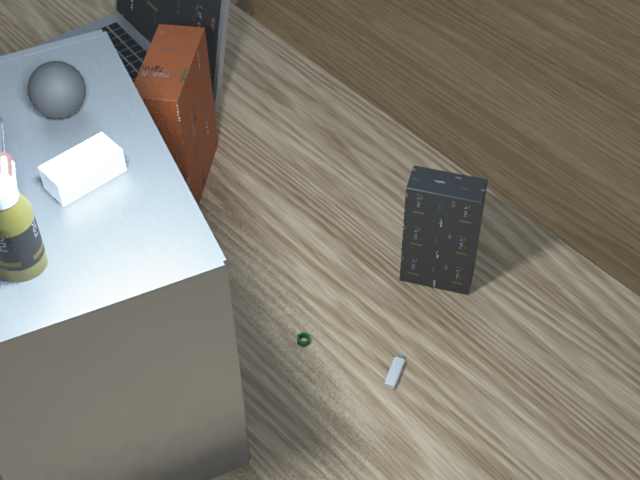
<question>Need the farther of the block at pixel (82, 168) and the box at pixel (181, 100) from the camera.</question>
<answer>the box</answer>
<question>camera to the plug at pixel (395, 371) distance pls</question>
<answer>~4.0 ft</answer>
<question>Distance of the spot at pixel (198, 10) from the lens?</question>
<answer>~4.9 ft</answer>
<question>ok so the spot at pixel (163, 422) and the spot at pixel (566, 289), which one is further away from the camera in this shot</question>
<answer>the spot at pixel (566, 289)</answer>
<question>How far does the camera sit from the spot at pixel (457, 221)?</question>
<answer>~4.0 ft</answer>
